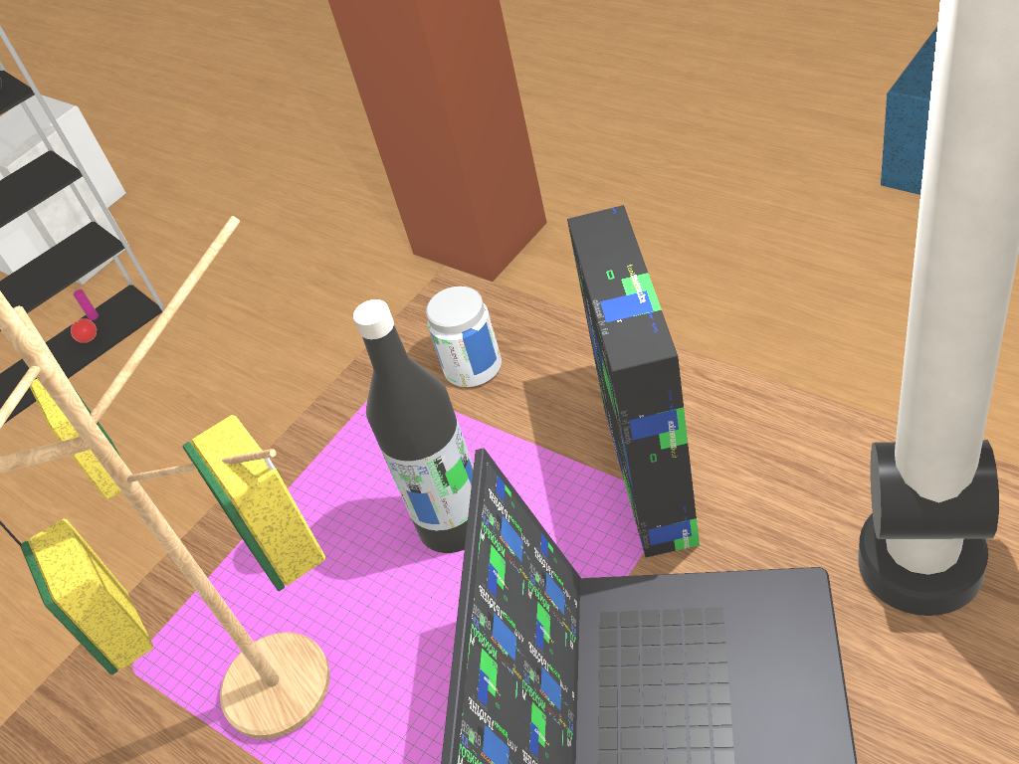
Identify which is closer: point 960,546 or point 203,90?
point 960,546

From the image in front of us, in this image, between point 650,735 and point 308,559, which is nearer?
point 308,559

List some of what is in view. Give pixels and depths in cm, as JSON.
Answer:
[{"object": "bottle", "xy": [416, 434], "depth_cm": 95.8}, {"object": "box", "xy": [637, 379], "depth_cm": 86.4}]

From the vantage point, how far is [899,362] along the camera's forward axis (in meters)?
2.236

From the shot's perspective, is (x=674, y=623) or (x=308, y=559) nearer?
(x=308, y=559)

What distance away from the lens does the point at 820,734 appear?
2.907ft

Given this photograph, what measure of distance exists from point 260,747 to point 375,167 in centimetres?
228.4

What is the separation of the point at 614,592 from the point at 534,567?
4.61 inches

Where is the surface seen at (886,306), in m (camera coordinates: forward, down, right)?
(2.346, -0.162, 0.810)

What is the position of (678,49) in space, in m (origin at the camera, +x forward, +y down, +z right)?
(3.178, -0.970, 0.491)

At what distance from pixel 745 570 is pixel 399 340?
0.382 meters

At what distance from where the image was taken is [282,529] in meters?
0.736

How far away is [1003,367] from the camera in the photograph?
2.176 metres

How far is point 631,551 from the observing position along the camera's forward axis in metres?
1.052

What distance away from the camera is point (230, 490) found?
27.51 inches

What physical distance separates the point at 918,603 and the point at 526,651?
0.344 meters

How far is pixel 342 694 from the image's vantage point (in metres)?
1.007

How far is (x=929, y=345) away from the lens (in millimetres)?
751
